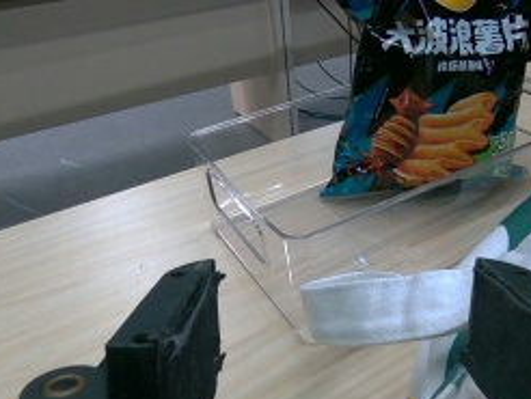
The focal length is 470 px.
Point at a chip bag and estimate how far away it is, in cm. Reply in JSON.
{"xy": [443, 48], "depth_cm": 29.0}
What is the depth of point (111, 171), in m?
1.825
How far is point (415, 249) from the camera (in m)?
0.326
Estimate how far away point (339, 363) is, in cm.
26.0
